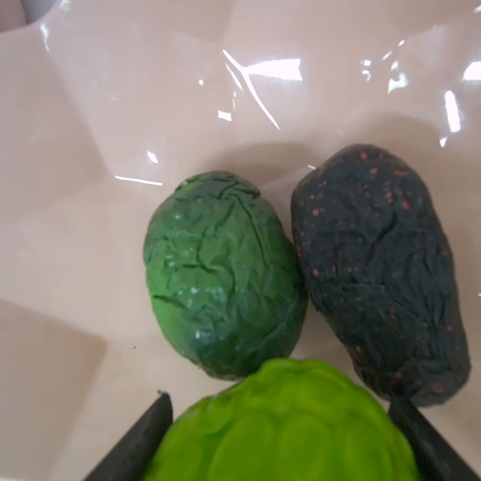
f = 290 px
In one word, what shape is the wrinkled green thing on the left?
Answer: Oval
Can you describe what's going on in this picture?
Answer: Two wrinkled avocados, one green and one nearly black, lie side by side in a shiny pale pink bowl. A bright green gripper tip with dark edges reaches in from the bottom of the view.
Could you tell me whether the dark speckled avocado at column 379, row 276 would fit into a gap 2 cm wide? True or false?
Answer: false
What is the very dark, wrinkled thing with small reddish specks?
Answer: A dark avocado
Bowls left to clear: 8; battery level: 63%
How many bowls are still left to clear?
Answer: There are 8 bowls left to clear.
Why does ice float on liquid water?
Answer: Ice floats because it is less dense than liquid water.
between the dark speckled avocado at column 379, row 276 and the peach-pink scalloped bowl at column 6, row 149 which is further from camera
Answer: Probably the peach-pink scalloped bowl.
